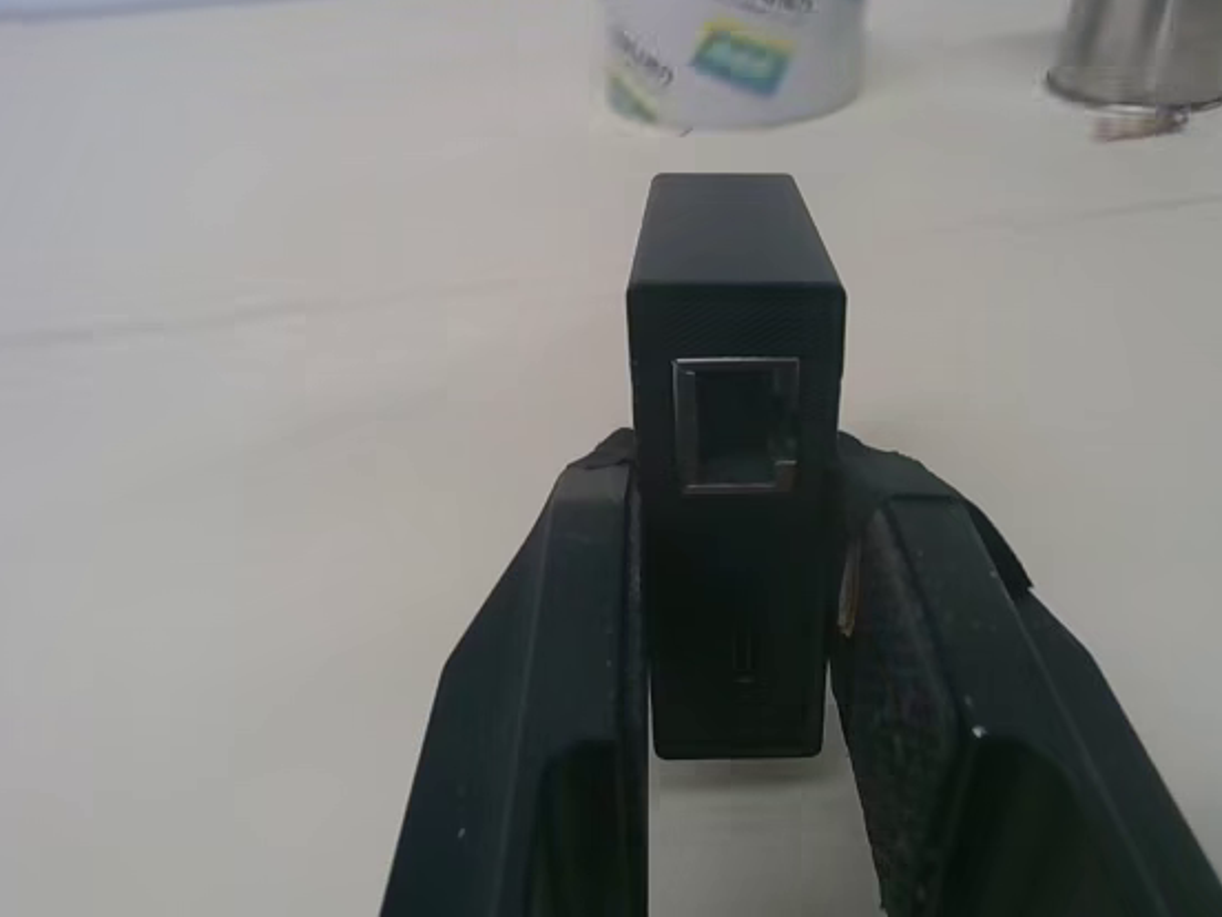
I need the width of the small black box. 2 centimeters
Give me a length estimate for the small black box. 7 centimeters
